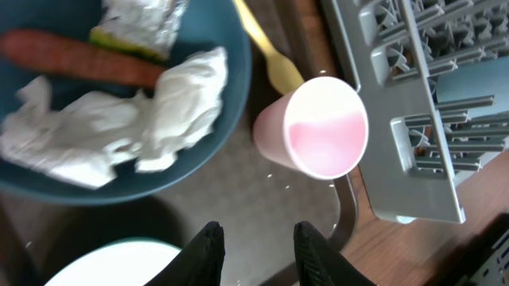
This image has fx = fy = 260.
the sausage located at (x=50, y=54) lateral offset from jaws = 13.6 centimeters to the left
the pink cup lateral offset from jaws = 5.3 centimeters to the right
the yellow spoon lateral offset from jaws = 3.0 centimeters to the right
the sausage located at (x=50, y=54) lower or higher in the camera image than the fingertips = higher
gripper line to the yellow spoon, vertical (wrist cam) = 1.6 centimeters up
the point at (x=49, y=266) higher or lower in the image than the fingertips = lower
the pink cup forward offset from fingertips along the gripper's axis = 15.8 centimeters
